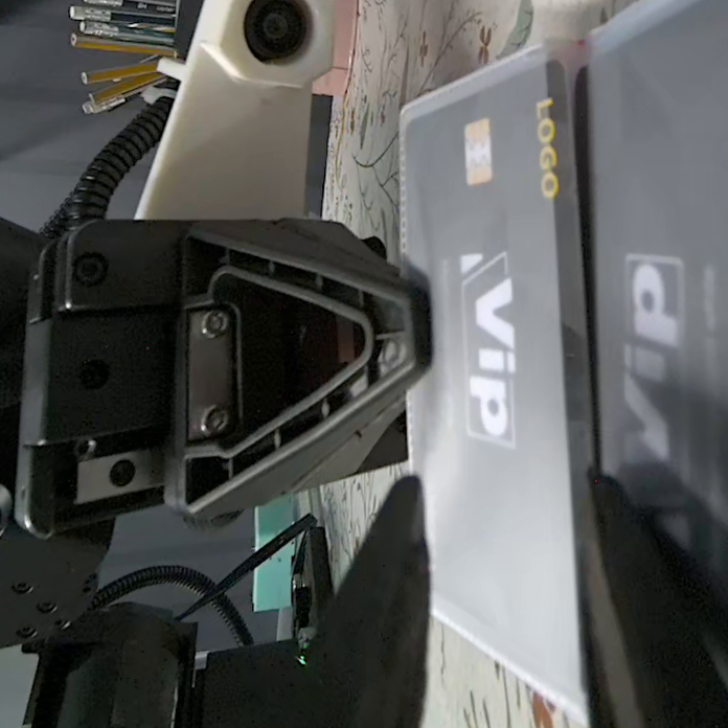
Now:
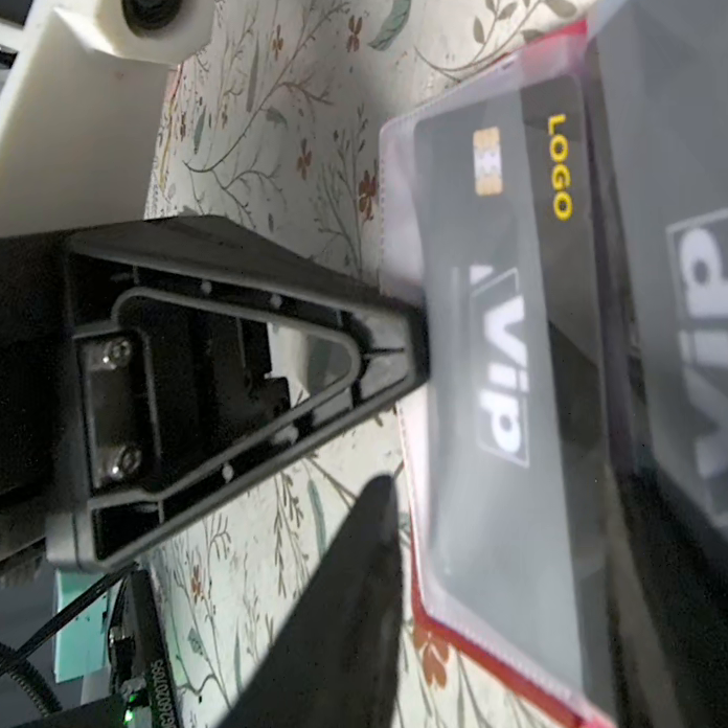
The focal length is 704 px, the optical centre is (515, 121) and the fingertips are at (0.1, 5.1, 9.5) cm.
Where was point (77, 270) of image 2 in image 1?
[193, 250]
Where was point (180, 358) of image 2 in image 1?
[271, 338]
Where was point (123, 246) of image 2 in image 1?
[226, 232]
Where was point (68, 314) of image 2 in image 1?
[183, 287]
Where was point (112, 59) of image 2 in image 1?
[247, 83]
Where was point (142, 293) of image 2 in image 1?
[229, 271]
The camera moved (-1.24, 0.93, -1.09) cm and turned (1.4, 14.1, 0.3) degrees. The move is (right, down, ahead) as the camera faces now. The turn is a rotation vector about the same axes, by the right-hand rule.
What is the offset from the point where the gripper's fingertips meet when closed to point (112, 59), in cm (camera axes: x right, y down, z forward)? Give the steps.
In image 1: (247, 83)
Lens distortion: small
With the camera's turn undone = (247, 83) rotated by (-1.4, -14.1, -0.3) degrees = (23, 98)
Disparity in x = 23 - 112 = -89 px
Pixels from centre = 23 - 515 = -492 px
Depth = (focal length × move right - pixels from centre × move ahead) / disparity = (704 × (-1.24) - (-492) × (-1.09)) / (-89) = (-872.96 - 536.28) / (-89) = -1409.24 / (-89) = 15.8 cm
Right of the camera = (x - centre x) × depth / focal length = (112 - 515) × 15.8 / 704 = -9.0 cm
Down from the camera = (y - centre y) × depth / focal length = (59 - 121) × 15.8 / 704 = -1.4 cm
Offset = (right, down, depth) - fingertips = (-9.0, -1.4, 15.8) - (0.1, 5.1, 9.5) = (-9.1, -6.5, 6.3) cm
Between the fingers? no
